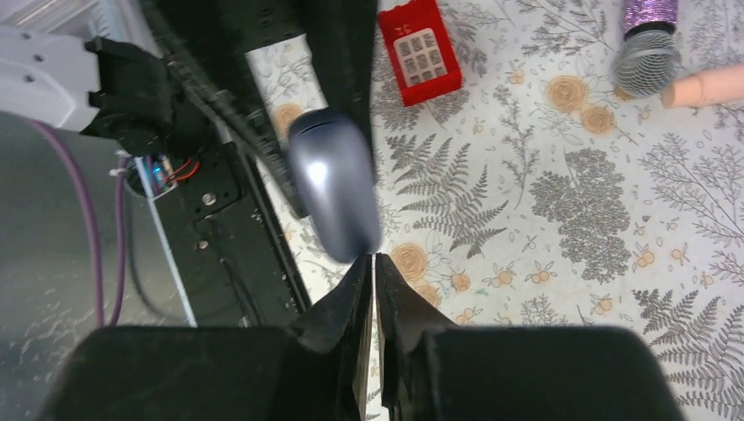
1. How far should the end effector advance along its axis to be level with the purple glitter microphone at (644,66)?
9.2in
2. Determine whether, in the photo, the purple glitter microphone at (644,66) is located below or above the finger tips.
above
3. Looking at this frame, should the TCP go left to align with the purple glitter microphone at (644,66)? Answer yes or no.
no
